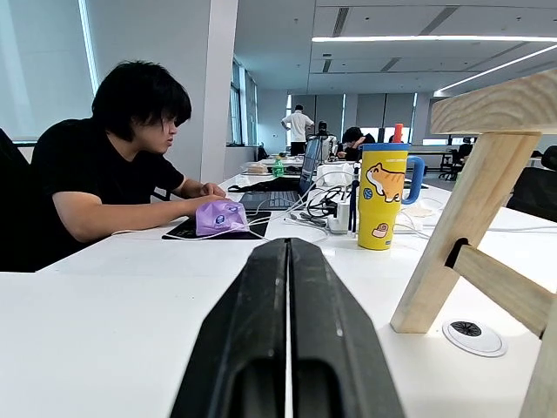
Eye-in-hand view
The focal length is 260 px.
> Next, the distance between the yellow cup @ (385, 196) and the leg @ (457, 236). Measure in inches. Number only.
11.6
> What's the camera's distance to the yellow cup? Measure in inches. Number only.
19.9
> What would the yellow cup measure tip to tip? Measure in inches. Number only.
8.1
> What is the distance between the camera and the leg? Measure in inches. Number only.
8.7
